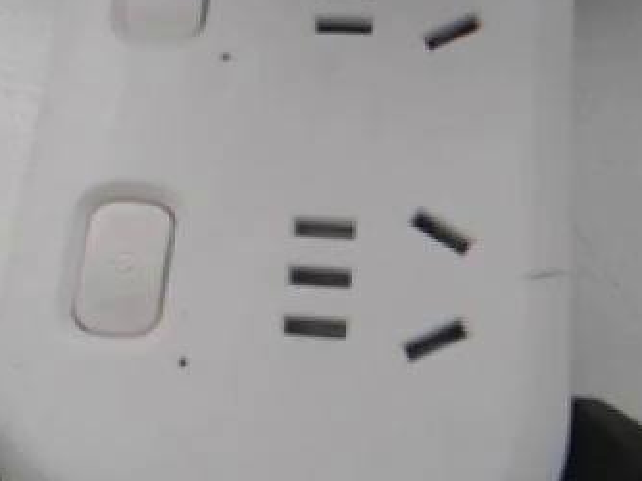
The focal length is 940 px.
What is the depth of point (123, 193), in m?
0.122
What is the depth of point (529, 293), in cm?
11.1
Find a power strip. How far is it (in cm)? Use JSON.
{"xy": [279, 341], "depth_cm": 11.2}
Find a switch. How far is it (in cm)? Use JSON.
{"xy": [122, 283], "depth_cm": 11.7}
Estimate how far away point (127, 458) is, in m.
0.110
